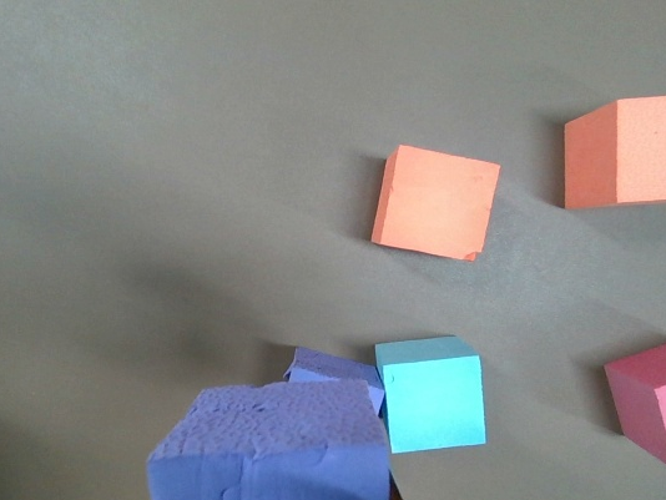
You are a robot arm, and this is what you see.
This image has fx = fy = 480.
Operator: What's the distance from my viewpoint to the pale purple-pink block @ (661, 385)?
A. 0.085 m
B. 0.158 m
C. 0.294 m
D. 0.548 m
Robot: C
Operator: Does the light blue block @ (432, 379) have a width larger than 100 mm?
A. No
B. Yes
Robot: A
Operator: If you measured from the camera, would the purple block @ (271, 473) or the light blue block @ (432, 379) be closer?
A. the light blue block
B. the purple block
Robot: B
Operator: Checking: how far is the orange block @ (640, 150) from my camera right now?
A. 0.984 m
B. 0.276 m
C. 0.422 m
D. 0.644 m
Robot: B
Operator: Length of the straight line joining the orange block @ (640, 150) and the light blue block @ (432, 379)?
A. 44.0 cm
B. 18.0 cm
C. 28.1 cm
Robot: B
